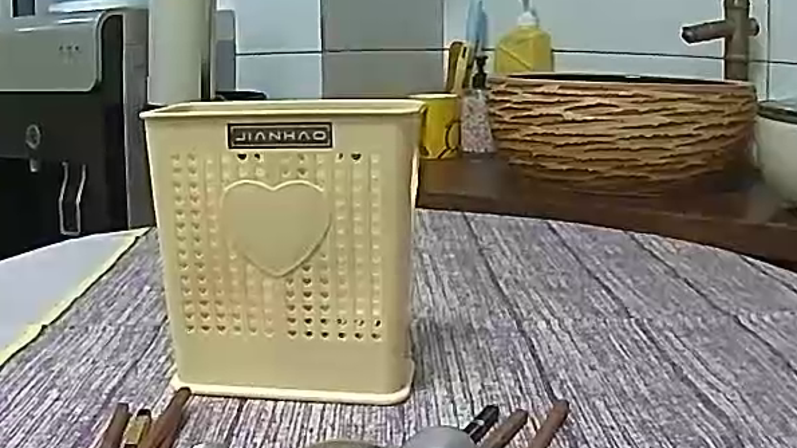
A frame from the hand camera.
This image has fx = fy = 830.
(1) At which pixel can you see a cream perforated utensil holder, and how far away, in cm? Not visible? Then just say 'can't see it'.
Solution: (277, 255), 42.2 centimeters
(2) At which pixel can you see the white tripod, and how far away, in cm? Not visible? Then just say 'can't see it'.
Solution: can't see it
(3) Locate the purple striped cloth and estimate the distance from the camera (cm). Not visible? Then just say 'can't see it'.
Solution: (628, 416), 41.2 centimeters
